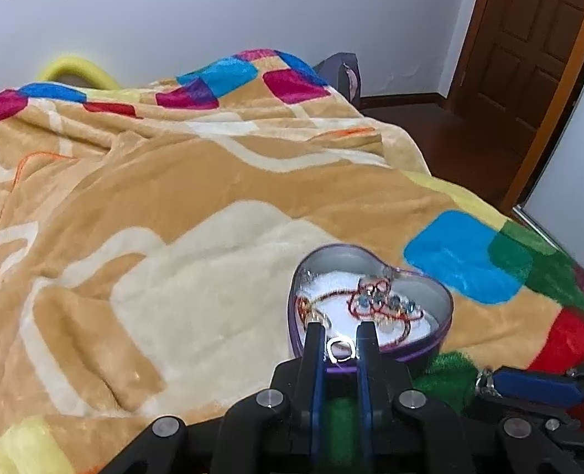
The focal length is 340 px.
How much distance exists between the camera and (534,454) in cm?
4.7

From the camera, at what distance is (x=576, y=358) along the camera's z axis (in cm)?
17.0

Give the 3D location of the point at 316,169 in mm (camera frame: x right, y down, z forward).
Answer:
(23, -67, 335)

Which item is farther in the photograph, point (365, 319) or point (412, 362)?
point (365, 319)

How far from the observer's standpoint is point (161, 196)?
27.7cm

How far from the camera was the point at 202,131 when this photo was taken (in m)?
0.524

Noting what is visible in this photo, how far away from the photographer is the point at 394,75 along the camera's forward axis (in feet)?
5.680

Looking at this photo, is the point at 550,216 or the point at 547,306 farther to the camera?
the point at 550,216

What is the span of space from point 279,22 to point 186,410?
1476mm

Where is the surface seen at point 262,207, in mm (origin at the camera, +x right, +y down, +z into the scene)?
(-25, -25, 289)

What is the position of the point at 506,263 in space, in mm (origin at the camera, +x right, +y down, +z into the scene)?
(185, 22, 253)

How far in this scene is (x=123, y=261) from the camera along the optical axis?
241 mm

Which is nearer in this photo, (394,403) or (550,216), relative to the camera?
(394,403)

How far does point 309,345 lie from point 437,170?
4.991ft

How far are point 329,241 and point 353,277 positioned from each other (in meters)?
0.052

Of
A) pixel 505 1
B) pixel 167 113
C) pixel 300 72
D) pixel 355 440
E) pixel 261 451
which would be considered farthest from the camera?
pixel 505 1

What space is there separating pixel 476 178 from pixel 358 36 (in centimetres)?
91.4

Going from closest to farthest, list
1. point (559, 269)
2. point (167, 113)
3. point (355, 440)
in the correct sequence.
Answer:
point (355, 440) → point (559, 269) → point (167, 113)

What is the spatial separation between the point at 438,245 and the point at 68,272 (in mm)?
307

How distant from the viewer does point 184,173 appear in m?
0.297

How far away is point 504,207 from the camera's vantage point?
1135 millimetres

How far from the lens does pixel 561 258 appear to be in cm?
27.3

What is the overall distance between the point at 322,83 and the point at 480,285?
0.562 metres
